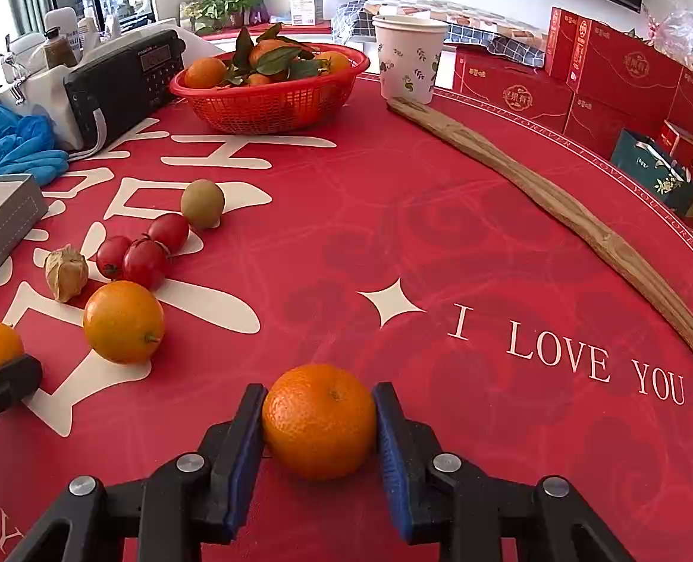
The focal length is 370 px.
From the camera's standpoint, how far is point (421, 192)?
0.714ft

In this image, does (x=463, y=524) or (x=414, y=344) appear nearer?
(x=463, y=524)

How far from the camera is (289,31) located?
52.90 inches

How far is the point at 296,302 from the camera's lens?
6.28 inches

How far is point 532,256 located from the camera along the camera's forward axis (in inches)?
7.19

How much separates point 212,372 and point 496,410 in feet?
0.37

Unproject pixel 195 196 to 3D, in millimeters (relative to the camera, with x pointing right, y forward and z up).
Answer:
(-80, 181, 46)

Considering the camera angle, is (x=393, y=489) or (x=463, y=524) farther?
(x=393, y=489)

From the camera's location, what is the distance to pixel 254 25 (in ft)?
4.88

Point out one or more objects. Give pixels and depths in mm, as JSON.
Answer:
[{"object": "mandarin", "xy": [319, 420], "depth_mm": 93}]

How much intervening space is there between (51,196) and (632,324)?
0.43 meters

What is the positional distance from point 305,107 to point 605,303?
0.23 metres

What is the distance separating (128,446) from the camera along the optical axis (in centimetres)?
11.1

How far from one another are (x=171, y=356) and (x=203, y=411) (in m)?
0.03

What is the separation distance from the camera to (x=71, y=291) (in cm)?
15.0

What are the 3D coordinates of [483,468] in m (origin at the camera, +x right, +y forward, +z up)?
(0.049, 0.110, -0.065)

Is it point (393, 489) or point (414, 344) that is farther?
point (414, 344)

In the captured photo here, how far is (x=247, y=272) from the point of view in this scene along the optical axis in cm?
17.1
